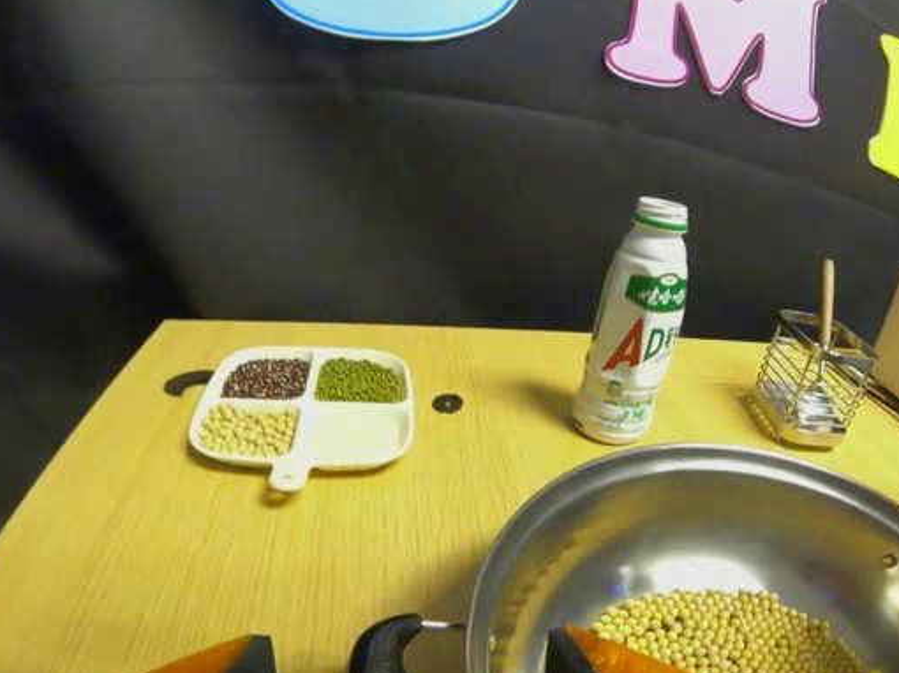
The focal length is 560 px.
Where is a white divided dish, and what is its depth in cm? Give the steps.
Position in the image: (353, 437)
Endpoints: (191, 419), (413, 419)
Apparent size = 413 − 191 = 222 px
Actual size ≈ 16.0 cm
Distance = focal length × actual size ÷ apparent size = 560 × 16.0 ÷ 222 = 40.4 cm
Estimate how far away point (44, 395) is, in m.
0.58
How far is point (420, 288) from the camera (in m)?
0.62
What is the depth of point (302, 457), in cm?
34.9
